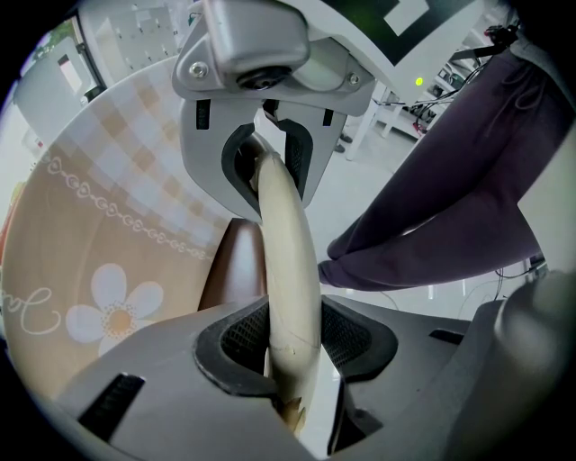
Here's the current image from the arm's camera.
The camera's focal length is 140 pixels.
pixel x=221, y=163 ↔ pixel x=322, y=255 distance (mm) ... 773
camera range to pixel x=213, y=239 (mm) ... 346
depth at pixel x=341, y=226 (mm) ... 850
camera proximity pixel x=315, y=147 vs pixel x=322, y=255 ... pixel x=315, y=147
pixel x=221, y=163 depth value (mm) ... 71
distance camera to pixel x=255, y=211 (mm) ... 115
